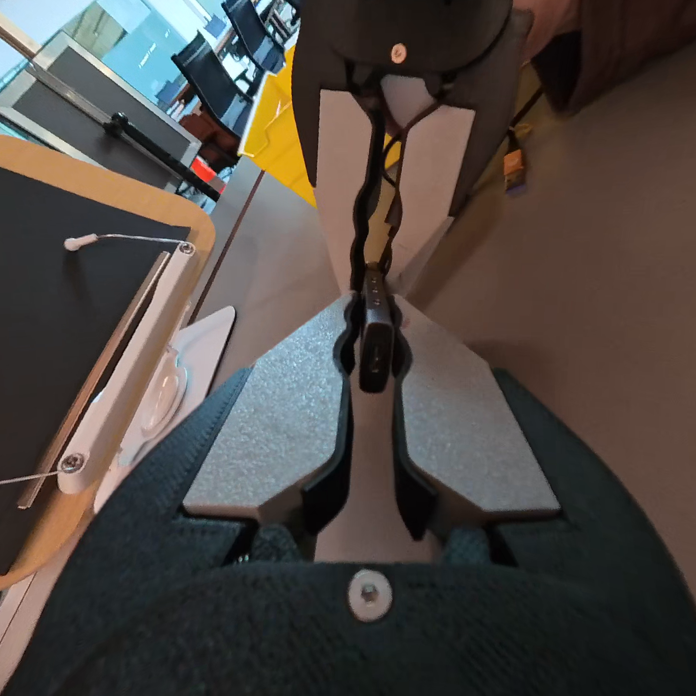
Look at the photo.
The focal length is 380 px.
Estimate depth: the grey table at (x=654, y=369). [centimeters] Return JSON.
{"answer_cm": 14.1}
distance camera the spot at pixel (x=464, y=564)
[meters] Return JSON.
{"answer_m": 0.057}
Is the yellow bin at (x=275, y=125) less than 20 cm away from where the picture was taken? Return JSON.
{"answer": false}
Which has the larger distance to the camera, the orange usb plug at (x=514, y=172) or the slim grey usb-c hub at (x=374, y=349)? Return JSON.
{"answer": "orange usb plug"}
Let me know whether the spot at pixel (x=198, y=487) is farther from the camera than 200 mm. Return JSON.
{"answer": false}
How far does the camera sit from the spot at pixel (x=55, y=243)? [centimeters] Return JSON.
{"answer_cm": 33.4}
